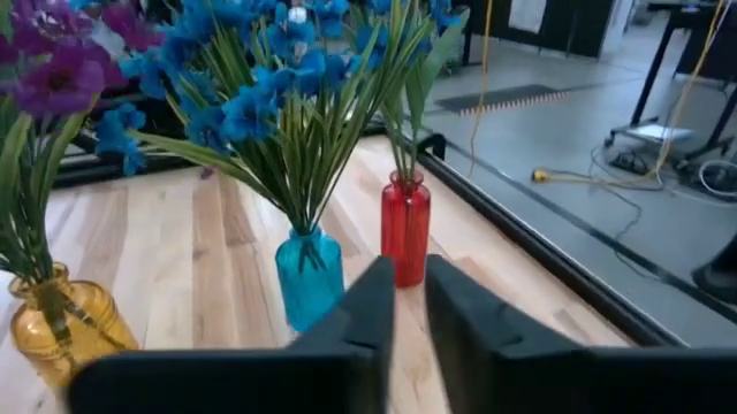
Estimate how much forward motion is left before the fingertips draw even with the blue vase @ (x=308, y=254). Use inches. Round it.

8 in

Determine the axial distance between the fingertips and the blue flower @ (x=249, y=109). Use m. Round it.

0.14 m

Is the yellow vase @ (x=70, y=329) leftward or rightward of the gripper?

Left

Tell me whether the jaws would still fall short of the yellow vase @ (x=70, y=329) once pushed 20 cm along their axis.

No

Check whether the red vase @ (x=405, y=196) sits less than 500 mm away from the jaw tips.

Yes

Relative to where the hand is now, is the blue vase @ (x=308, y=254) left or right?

Left

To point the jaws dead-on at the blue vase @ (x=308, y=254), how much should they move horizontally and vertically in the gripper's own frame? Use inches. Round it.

Left by 3 in and down by 4 in

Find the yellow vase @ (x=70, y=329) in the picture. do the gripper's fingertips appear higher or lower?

Higher

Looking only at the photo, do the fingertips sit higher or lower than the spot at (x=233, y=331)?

Higher

